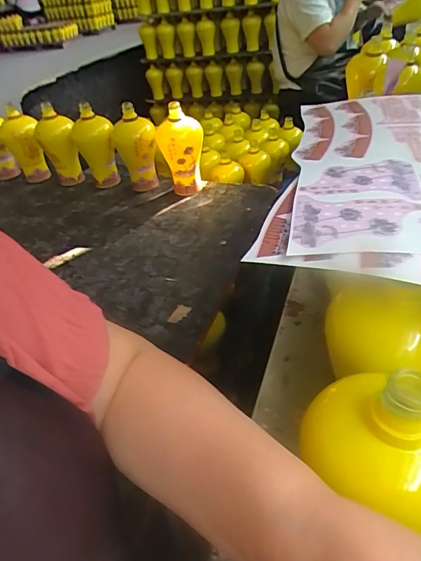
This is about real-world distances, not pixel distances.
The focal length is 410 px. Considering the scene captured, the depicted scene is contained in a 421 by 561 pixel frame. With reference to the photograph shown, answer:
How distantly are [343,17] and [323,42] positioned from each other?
214mm

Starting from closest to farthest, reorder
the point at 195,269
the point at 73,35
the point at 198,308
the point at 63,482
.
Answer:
1. the point at 63,482
2. the point at 198,308
3. the point at 195,269
4. the point at 73,35

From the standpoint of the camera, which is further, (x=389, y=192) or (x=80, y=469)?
(x=389, y=192)

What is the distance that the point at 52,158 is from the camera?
1033 millimetres

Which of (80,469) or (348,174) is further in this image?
(348,174)

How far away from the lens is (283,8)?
1.185 meters

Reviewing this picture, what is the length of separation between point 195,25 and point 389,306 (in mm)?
1689

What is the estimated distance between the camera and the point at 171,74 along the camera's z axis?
6.469ft

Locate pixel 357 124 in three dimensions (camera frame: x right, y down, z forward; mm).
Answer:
(203, -216, 562)

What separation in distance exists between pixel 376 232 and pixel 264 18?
1.450 metres

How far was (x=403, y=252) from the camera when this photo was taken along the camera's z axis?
321 mm

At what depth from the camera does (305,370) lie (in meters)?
0.500

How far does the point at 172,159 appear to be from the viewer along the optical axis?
0.948 m

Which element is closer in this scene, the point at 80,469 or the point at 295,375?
the point at 80,469

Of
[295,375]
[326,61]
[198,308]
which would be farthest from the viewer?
[326,61]

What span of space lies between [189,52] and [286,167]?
31.40 inches

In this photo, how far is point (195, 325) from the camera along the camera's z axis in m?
0.704

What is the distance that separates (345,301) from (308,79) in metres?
1.410

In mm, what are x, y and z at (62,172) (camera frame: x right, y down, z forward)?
(-391, -285, 1074)

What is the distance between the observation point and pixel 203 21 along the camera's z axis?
5.231 ft

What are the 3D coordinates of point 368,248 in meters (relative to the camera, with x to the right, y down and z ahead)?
(0.130, -0.026, 0.334)

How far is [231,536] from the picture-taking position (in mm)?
213

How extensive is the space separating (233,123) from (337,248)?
1.334 m
